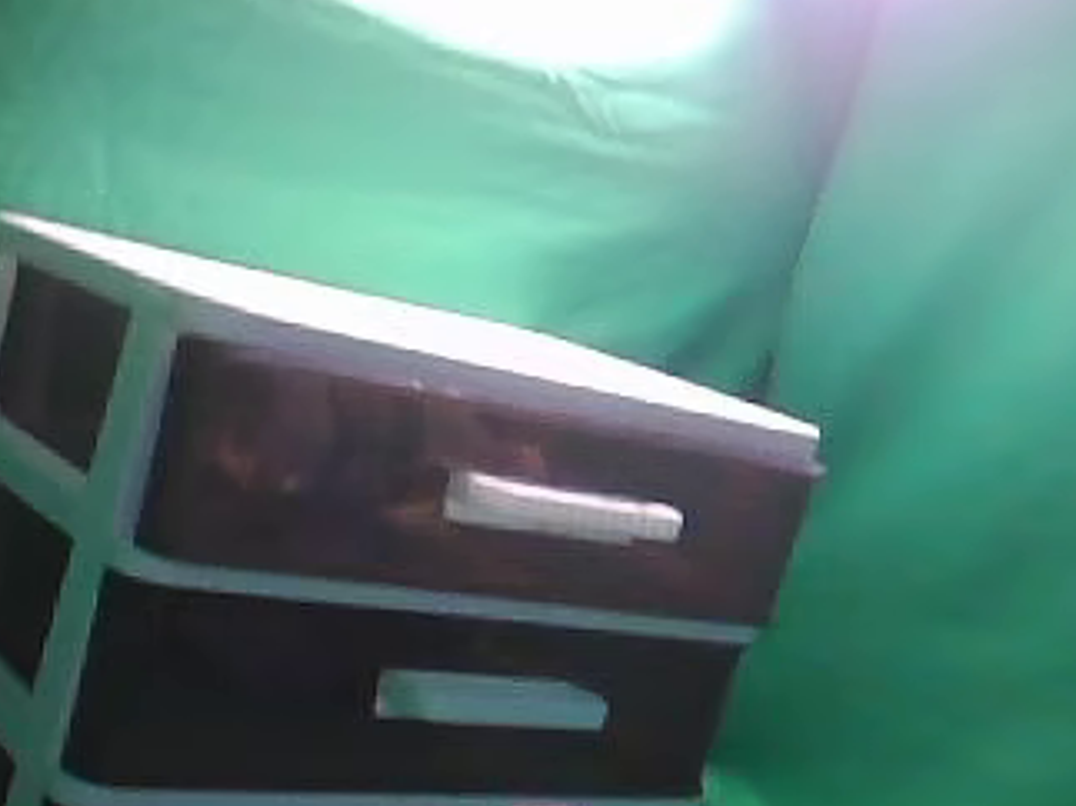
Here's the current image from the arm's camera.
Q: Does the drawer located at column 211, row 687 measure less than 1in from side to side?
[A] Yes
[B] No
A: [B]
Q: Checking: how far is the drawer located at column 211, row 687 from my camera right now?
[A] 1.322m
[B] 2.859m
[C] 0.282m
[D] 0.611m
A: [D]
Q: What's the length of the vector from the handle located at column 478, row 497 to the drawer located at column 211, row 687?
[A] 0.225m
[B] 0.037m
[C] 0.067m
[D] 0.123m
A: [D]
